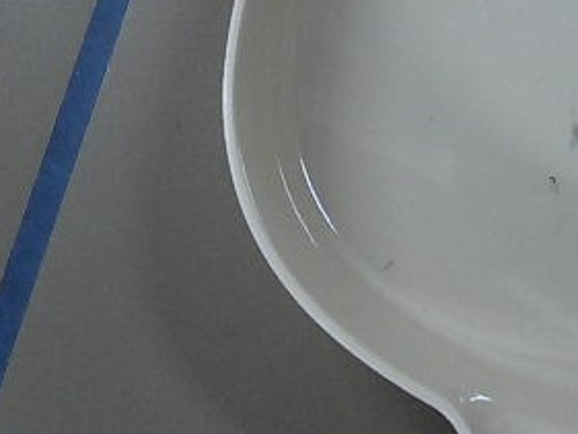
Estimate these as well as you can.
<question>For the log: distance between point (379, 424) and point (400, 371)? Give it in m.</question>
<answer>0.061</answer>
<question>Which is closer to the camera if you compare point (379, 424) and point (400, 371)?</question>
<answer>point (400, 371)</answer>
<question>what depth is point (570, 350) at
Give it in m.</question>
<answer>0.285</answer>
